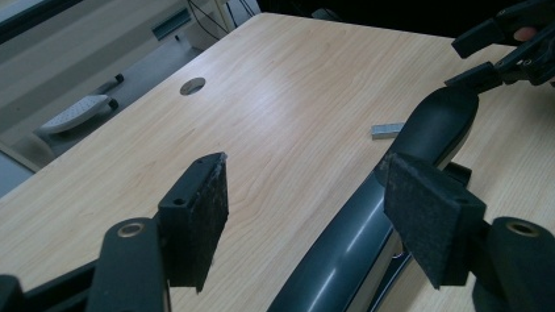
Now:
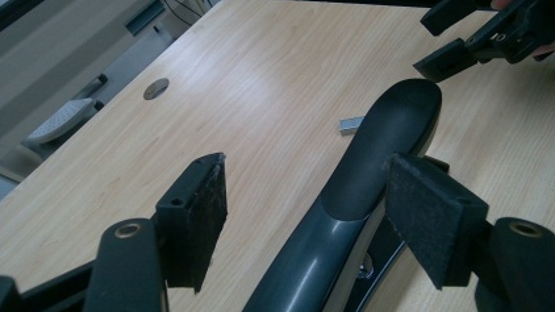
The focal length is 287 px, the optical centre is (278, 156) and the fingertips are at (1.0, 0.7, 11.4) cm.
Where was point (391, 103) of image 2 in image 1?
[436, 103]
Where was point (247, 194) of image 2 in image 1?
[282, 183]
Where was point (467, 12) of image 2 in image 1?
[493, 40]
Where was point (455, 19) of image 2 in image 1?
[482, 45]
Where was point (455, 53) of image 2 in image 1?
[484, 73]
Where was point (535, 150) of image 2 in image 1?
[549, 163]
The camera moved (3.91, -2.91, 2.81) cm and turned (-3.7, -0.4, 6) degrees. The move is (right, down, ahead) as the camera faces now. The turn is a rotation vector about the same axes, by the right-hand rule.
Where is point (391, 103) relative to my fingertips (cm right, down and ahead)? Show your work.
In image 1: (436, 103)
Lens distortion: small
Corrected for the turn = (436, 103) rotated by (3.7, 0.4, -6) degrees = (434, 67)
Shift in x = 434 - 391 = 43 px
Pixels from centre = 434 - 278 = 156 px
Depth = (focal length * move right - pixels from centre * move ahead) / shift = (287 * 3.91 - 156 * 2.81) / 43 = (1122.17 - 438.36) / 43 = 683.81 / 43 = 15.9 cm
Right of the camera = (x - centre x) * depth / focal length = (391 - 278) * 15.9 / 287 = 6.3 cm
Down from the camera = (y - centre y) * depth / focal length = (103 - 156) * 15.9 / 287 = -2.9 cm
From the fingertips = (right, down, depth) - fingertips = (6.3, -2.9, 15.9) - (1.0, 0.7, 11.4) = (5.3, -3.6, 4.5) cm
Between the fingers? no
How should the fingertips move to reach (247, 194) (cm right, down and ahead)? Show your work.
In image 1: (282, 183)
Lens distortion: small
Corrected for the turn = (282, 183) rotated by (3.7, 0.4, -6) degrees = (286, 164)
Shift in x = 286 - 247 = 39 px
Pixels from centre = 286 - 278 = 8 px
Depth = (focal length * move right - pixels from centre * move ahead) / shift = (287 * 3.91 - 8 * 2.81) / 39 = (1122.17 - 22.48) / 39 = 1099.69 / 39 = 28.2 cm
Right of the camera = (x - centre x) * depth / focal length = (247 - 278) * 28.2 / 287 = -3.0 cm
Down from the camera = (y - centre y) * depth / focal length = (194 - 156) * 28.2 / 287 = 3.7 cm
From the fingertips = (right, down, depth) - fingertips = (-3.0, 3.7, 28.2) - (1.0, 0.7, 11.4) = (-4.0, 3.0, 16.8) cm
Between the fingers? no
